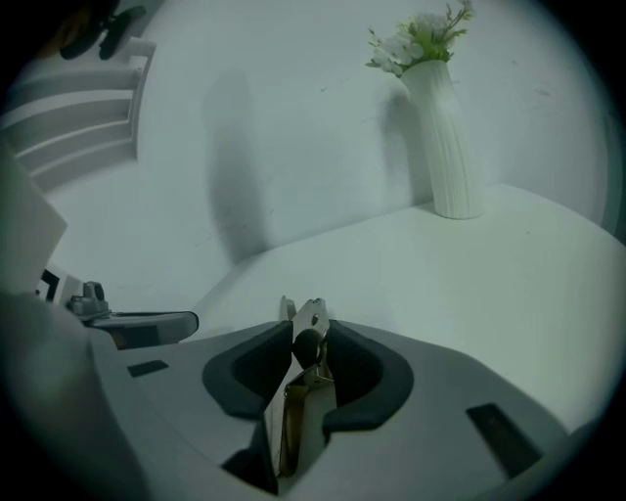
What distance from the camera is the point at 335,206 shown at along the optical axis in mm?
350

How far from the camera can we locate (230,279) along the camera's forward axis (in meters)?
0.384

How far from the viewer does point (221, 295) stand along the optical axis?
12.53 inches

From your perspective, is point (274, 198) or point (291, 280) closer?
point (291, 280)

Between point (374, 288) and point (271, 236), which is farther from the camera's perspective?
point (271, 236)

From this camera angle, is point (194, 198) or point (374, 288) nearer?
point (374, 288)

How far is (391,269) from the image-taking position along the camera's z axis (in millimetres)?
171

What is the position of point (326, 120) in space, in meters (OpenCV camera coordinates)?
(0.028, -0.274, 0.259)

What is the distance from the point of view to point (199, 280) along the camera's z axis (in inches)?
29.30

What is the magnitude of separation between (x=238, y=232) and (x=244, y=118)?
1.146 ft

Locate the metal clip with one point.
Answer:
(304, 402)

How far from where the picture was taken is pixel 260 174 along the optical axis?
1.179ft

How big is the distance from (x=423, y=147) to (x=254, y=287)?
456mm

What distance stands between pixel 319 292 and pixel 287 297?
0.173 ft

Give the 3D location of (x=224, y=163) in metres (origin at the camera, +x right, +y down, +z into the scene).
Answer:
(-0.263, -0.251, 0.366)

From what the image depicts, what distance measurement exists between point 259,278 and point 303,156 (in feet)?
0.972

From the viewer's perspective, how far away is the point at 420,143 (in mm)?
226

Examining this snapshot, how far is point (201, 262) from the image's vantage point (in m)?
0.658
